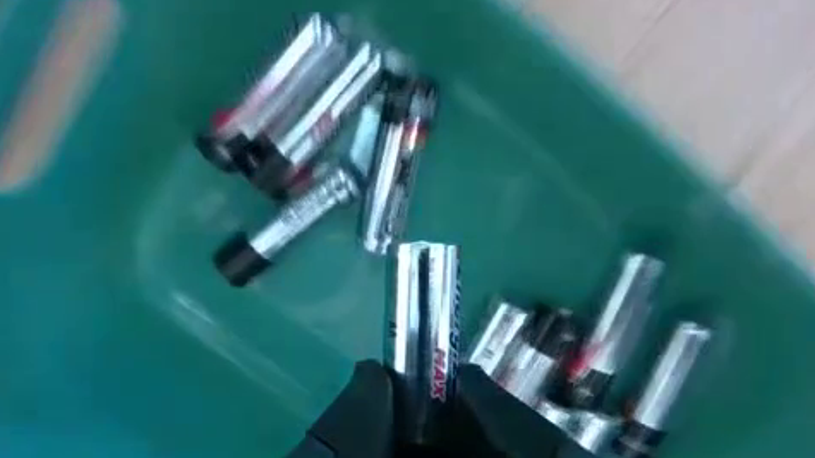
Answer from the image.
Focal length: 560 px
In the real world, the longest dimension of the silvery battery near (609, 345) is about 5.1 cm.
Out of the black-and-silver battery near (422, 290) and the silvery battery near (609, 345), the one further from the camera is the silvery battery.
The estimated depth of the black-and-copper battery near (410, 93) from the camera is 15.8 cm.
